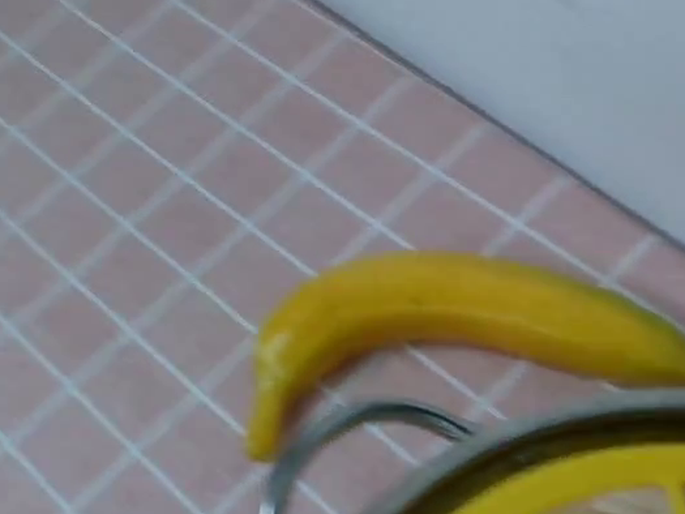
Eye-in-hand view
(1) Tell me if pixel (388, 395) is nearer to the camera than 1000mm. Return a boolean.
Solution: true
(2) Can you measure pixel (260, 272) to pixel (273, 1)? (Unit: millimetres)
Solution: 209mm
(3) How far is pixel (650, 184) located from pixel (112, 362)? (Unit: millimetres)
Solution: 276mm
(4) 1000mm — is pixel (347, 309) closer than that to the camera? Return a boolean.
Solution: true
(5) i need the depth for pixel (273, 1)
(Unit: millimetres)
Solution: 753mm
(6) please estimate depth for pixel (112, 362)
(Unit: millimetres)
Solution: 614mm
(7) How far is pixel (260, 272) from where the picture was taken? (Unit: millimetres)
Solution: 626mm
